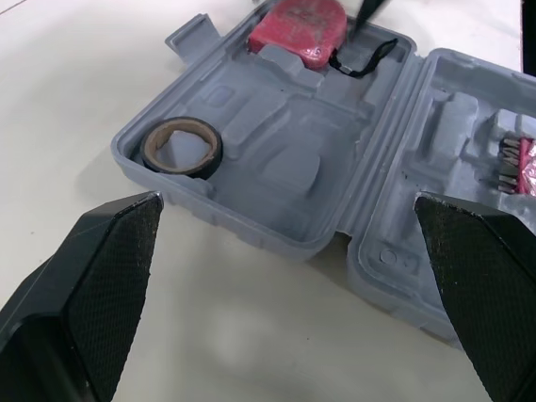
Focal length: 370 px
Planning a pinch grasp on the dark tape roll: how wide is it? Tell me briefly.
Answer: The dark tape roll is approximately 43 mm in width.
